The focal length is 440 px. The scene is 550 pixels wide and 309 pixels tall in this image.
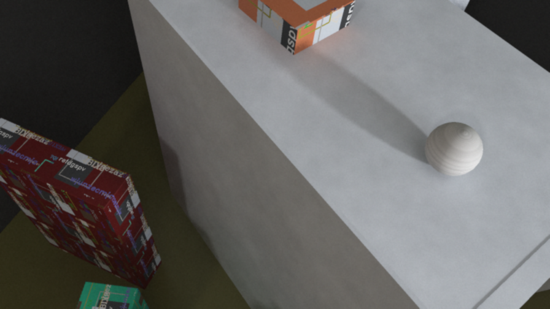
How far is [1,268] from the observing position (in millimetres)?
729

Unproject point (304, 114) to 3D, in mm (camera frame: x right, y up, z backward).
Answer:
(24, 32, -359)

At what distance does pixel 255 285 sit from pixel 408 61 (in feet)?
1.241

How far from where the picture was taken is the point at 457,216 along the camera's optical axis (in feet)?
1.039

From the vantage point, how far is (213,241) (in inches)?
28.24

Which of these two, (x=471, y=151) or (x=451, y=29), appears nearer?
(x=471, y=151)

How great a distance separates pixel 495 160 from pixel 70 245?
0.628m

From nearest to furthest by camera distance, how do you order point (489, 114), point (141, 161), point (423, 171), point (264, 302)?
1. point (423, 171)
2. point (489, 114)
3. point (264, 302)
4. point (141, 161)

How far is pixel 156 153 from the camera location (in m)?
0.881

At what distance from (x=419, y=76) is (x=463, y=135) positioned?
0.104m

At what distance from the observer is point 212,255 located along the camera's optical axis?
2.529 ft

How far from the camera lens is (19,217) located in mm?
781

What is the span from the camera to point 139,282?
0.703 meters

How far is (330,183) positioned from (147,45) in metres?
0.293

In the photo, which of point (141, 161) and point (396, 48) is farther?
point (141, 161)

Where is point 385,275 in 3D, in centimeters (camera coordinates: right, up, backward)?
(7.4, -8.1, -29.3)

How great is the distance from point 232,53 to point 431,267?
0.239m

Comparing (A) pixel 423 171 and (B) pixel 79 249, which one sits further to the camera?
(B) pixel 79 249

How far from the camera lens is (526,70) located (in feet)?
1.352

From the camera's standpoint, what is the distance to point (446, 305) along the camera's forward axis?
0.918ft

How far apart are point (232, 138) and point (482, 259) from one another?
0.231 m

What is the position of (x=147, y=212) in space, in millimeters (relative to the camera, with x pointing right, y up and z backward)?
(-235, -106, -807)

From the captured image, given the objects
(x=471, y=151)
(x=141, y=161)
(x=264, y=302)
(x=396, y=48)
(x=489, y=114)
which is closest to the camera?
(x=471, y=151)
